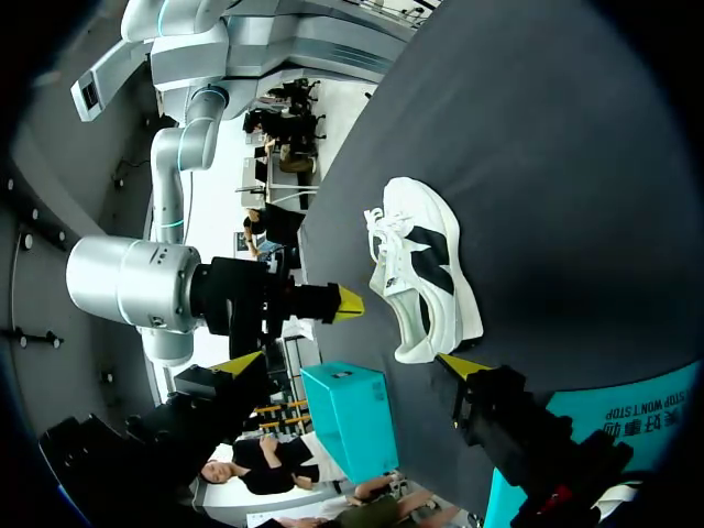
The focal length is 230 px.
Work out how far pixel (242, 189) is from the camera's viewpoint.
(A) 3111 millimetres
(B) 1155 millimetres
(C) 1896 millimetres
A

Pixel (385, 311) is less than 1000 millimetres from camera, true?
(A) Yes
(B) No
A

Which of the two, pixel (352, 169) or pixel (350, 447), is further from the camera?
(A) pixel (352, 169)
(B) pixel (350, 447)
A

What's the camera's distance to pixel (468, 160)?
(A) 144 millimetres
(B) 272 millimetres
B

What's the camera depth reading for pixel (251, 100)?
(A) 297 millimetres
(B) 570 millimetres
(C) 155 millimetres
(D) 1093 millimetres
B

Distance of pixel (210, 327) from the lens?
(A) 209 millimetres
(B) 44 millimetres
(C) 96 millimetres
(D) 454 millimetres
A

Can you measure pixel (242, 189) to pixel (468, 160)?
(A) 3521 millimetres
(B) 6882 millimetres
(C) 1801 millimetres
A

